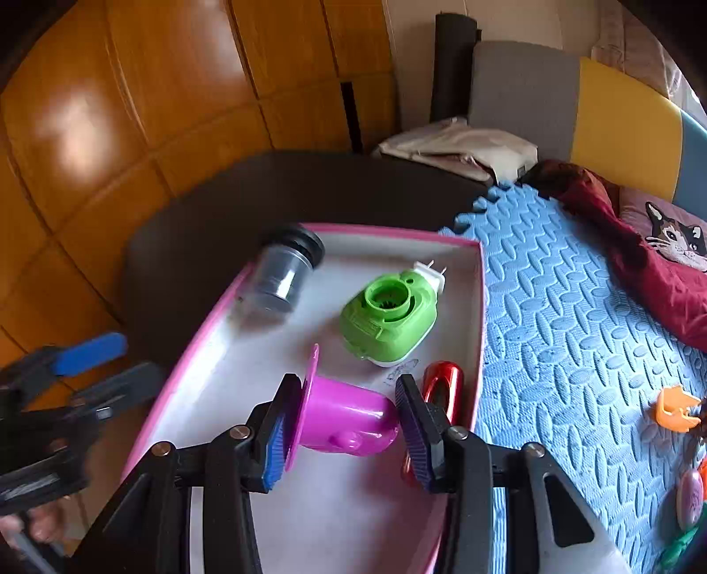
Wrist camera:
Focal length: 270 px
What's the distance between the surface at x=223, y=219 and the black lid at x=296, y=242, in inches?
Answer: 11.3
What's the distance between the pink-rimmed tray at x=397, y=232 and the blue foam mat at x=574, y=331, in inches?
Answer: 6.9
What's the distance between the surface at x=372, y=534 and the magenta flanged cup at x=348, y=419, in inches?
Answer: 3.2
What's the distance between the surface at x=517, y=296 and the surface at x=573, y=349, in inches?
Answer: 2.6
